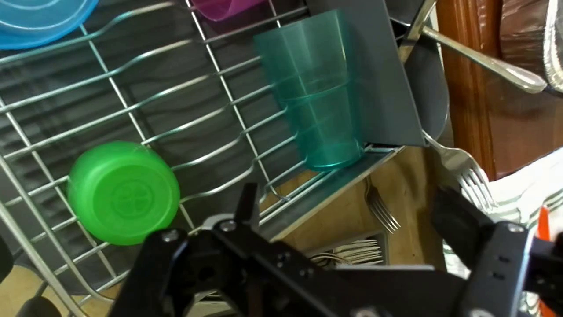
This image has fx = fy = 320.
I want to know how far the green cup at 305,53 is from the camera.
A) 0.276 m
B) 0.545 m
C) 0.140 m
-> A
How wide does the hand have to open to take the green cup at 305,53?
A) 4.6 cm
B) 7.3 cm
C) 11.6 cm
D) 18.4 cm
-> B
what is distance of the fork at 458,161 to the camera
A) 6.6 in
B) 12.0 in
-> B
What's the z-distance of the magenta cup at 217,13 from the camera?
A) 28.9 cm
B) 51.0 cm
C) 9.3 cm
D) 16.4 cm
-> A
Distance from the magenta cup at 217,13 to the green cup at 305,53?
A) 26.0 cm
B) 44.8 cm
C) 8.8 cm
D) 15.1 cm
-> C
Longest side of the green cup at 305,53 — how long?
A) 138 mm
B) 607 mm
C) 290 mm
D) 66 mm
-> A
